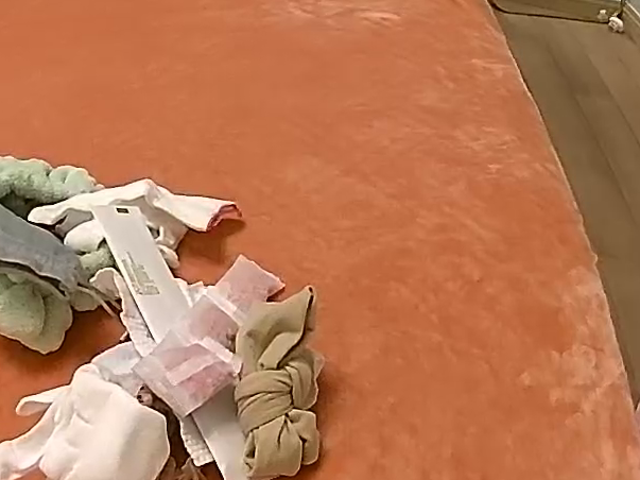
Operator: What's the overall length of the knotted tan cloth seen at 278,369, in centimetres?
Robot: ~10.0 centimetres
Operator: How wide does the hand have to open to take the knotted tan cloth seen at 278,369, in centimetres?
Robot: ~4.8 centimetres
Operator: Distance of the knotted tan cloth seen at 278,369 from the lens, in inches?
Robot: ~14.7 inches
